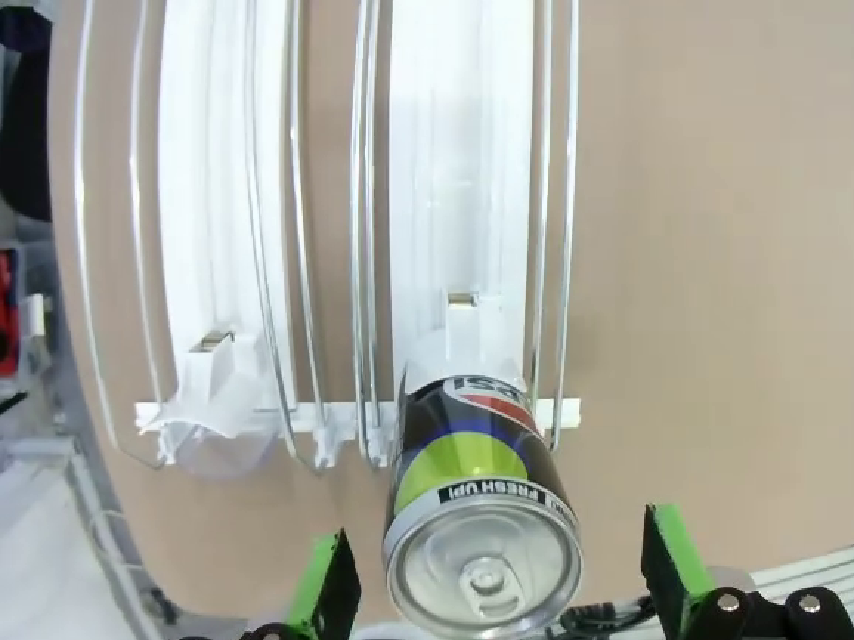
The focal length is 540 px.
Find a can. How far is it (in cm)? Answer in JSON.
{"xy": [483, 562], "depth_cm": 13.5}
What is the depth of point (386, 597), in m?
0.326
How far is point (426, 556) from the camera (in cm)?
13.4
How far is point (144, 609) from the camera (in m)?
1.385
